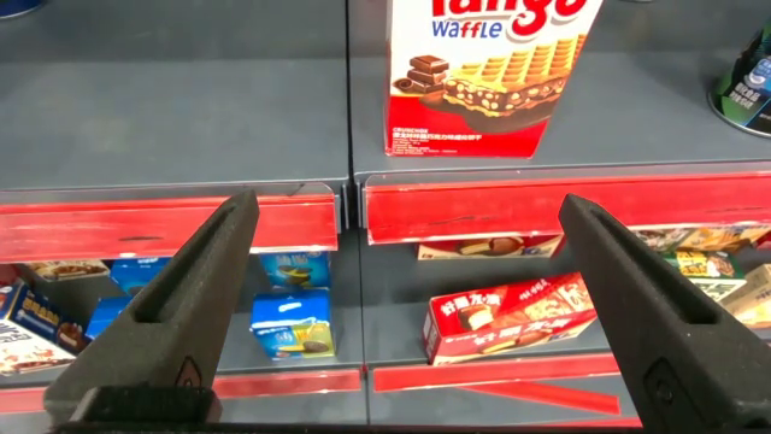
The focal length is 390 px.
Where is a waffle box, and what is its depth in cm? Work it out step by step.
Pixel: (486, 53)
Edges: (389, 76), (567, 79)
Apparent span = sqrt((567 - 389)^2 + (79 - 76)^2) = 178 px
Physical span ≈ 9.5 cm
Distance from the camera = focal length * physical span / apparent span = 390 * 9.5 / 178 = 20.8 cm
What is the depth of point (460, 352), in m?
0.531
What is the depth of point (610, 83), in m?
0.308
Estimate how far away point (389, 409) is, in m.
0.637
